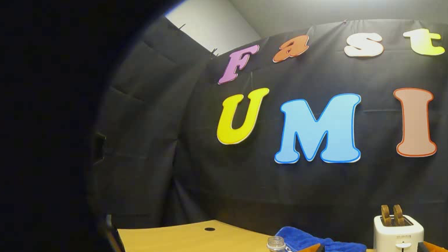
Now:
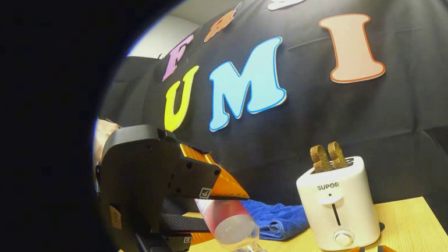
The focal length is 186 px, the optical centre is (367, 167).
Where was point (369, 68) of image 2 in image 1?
[426, 147]
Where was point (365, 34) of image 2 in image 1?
[427, 113]
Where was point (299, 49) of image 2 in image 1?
[374, 114]
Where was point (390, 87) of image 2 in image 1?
[437, 165]
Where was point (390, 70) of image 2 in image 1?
[440, 150]
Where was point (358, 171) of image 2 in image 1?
[420, 230]
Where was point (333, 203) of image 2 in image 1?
[403, 247]
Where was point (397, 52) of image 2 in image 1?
[447, 134]
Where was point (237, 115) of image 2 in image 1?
[309, 158]
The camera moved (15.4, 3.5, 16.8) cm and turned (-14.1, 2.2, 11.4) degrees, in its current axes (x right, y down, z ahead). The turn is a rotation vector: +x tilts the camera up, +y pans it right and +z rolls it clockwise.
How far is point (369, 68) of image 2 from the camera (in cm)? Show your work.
Match in image 1: (426, 147)
Lens distortion: too large to triangulate
Depth by eye: about 47.4 cm
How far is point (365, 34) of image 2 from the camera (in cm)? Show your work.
Match in image 1: (427, 113)
Lens distortion: too large to triangulate
Depth by eye: about 44.9 cm
